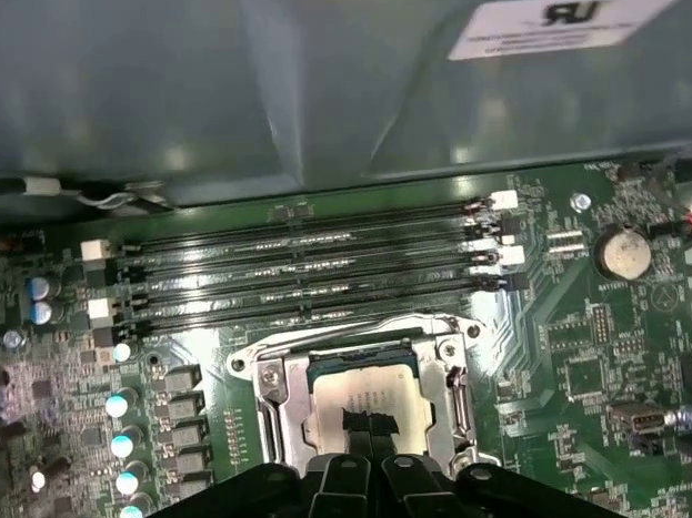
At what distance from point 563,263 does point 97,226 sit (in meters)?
0.19

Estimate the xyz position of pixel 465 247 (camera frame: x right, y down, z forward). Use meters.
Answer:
(0.048, -0.004, 0.176)

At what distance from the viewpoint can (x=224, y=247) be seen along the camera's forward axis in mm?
171

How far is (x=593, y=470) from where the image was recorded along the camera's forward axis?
0.600 feet

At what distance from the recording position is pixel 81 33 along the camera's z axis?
0.06m

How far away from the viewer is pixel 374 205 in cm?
17.6

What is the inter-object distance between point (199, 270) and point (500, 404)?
5.23 inches

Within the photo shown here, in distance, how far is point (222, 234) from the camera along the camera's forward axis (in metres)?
0.17

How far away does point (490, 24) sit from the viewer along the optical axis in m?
0.07

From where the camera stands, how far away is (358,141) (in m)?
0.12

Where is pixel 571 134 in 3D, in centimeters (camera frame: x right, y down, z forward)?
(7.3, -4.0, 14.3)

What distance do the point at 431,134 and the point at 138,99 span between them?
74mm

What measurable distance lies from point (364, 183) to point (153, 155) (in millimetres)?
81

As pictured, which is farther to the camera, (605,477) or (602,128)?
(605,477)

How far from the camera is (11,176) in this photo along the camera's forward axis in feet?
0.39

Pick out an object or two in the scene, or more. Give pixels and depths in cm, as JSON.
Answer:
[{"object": "round coin battery", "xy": [623, 253], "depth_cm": 17.9}, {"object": "cpu", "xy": [360, 399], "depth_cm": 16.8}]

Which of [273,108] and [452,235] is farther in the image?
[452,235]

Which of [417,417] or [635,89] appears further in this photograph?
[417,417]
